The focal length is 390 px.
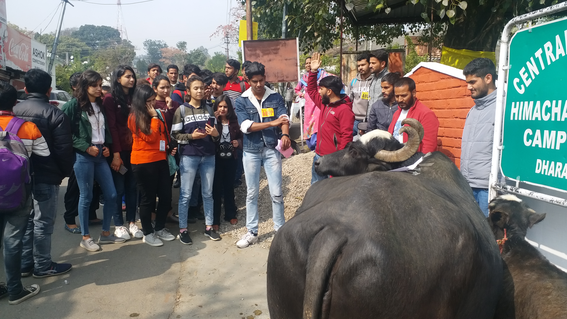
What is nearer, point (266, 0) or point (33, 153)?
point (33, 153)

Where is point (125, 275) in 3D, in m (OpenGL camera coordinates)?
(-1.78, -1.31, -4.38)

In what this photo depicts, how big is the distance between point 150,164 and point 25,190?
1541 mm

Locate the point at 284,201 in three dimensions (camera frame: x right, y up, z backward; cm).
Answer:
(2, -70, -658)

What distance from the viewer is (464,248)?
74.5 inches

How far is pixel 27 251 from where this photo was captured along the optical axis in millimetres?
4258

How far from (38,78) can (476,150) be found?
455cm

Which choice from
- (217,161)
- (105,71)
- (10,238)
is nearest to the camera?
(10,238)

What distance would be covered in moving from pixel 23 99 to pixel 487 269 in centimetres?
691

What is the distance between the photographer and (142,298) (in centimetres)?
395

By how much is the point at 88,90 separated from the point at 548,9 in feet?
15.4

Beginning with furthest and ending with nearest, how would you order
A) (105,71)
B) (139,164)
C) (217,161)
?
1. (105,71)
2. (217,161)
3. (139,164)

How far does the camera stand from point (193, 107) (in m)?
5.29

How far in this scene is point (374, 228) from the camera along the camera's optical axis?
183cm

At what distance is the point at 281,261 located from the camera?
6.73 ft

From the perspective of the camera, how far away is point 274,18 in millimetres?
10734

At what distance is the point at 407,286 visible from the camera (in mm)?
1757

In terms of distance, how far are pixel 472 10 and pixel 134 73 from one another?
18.5ft

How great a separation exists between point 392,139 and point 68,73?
135ft

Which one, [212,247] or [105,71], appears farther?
[105,71]

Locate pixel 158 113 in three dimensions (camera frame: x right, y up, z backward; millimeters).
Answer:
(-1666, 618, -5195)

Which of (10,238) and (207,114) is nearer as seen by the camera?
(10,238)

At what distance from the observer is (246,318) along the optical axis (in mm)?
3629
